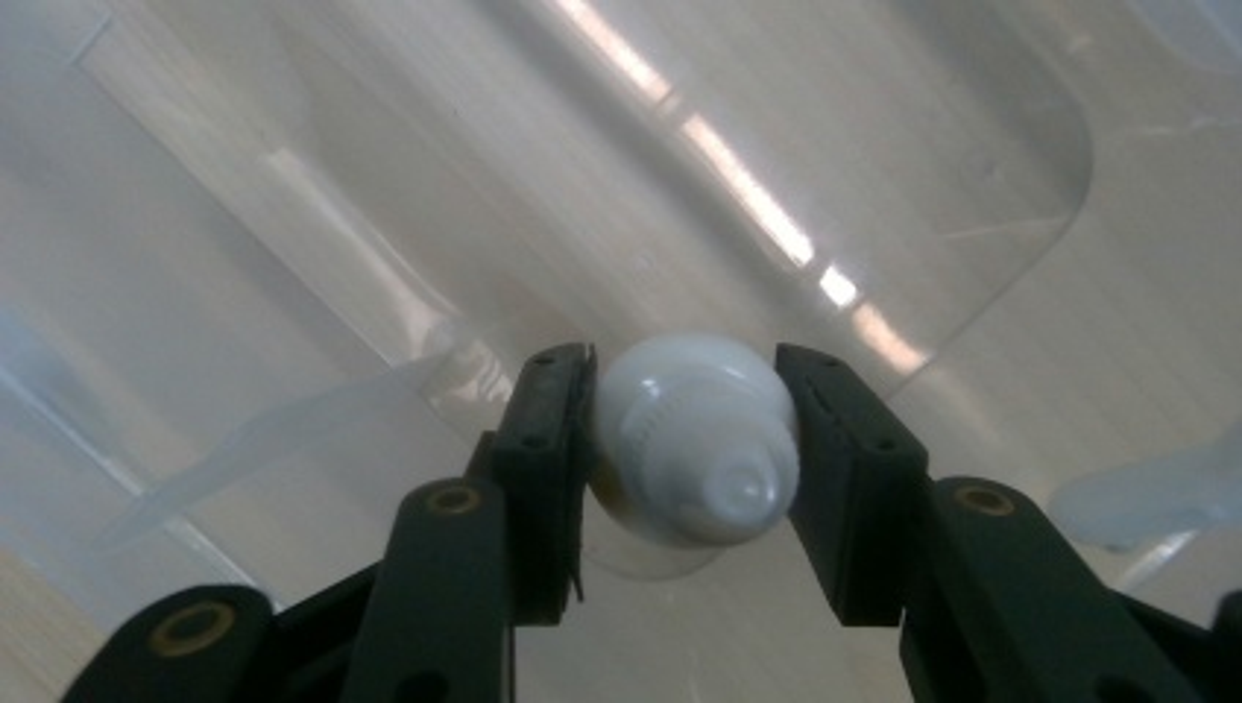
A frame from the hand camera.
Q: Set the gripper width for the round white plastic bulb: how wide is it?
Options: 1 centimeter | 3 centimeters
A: 3 centimeters
